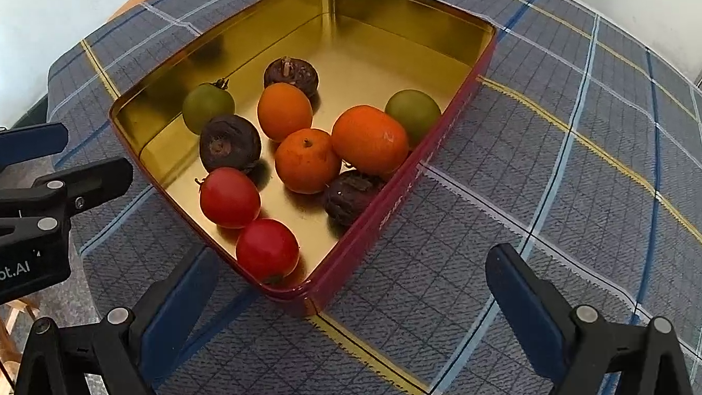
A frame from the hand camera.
### In this image, is the orange fruit seen at 307,163 narrower than 0.068 m?
(A) Yes
(B) No
(A) Yes

### Need depth of the green fruit seen at 211,99 from the camera.
(A) 0.109 m
(B) 0.192 m
(B) 0.192 m

### How long would a straight line from the orange fruit seen at 307,163 to the green fruit seen at 211,99 be?
(A) 0.045 m
(B) 0.147 m
(C) 0.082 m
(D) 0.025 m
(C) 0.082 m

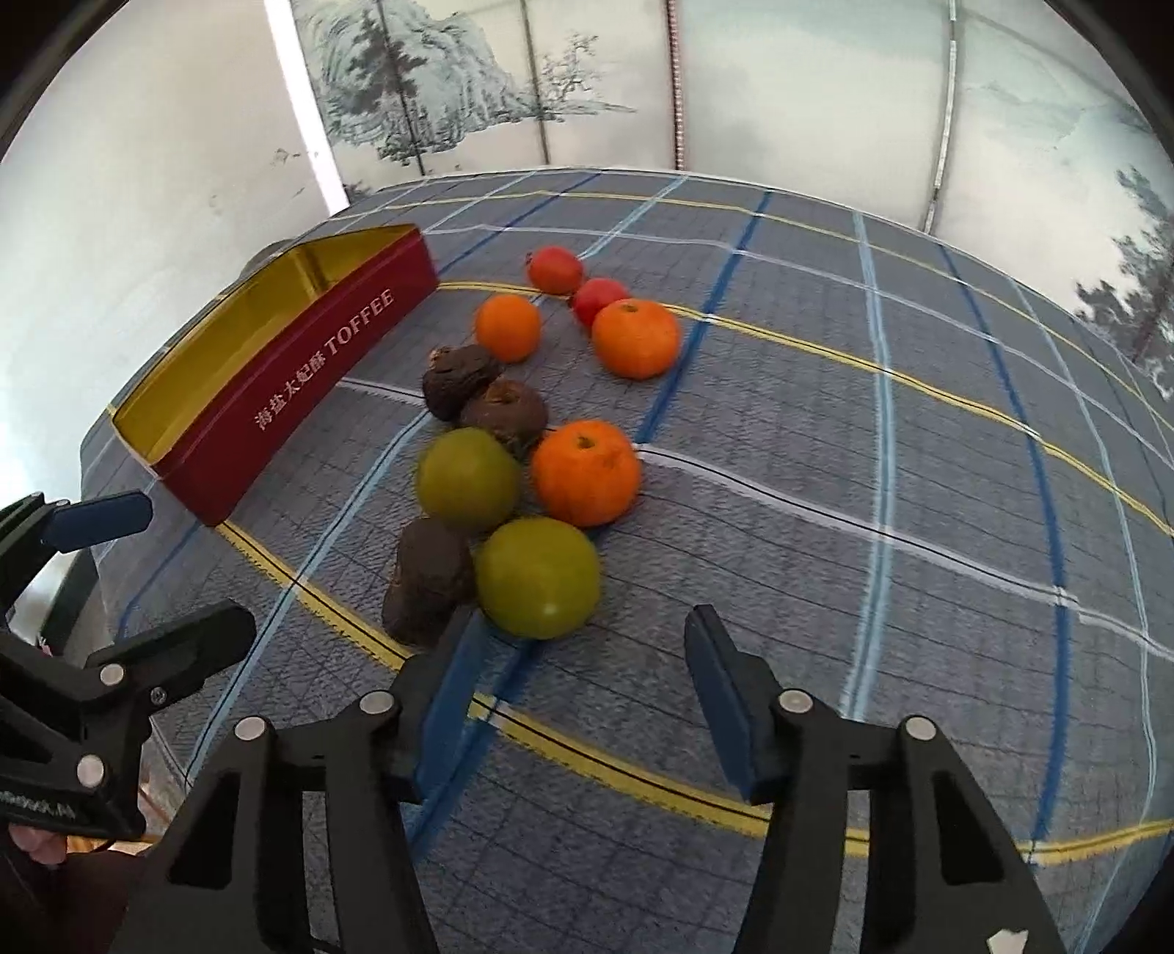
### In this image, is the green fruit seen at 536,568 narrower than 0.084 m?
(A) Yes
(B) No
(A) Yes

### Need depth of the green fruit seen at 536,568 from the camera.
(A) 0.201 m
(B) 0.121 m
(B) 0.121 m

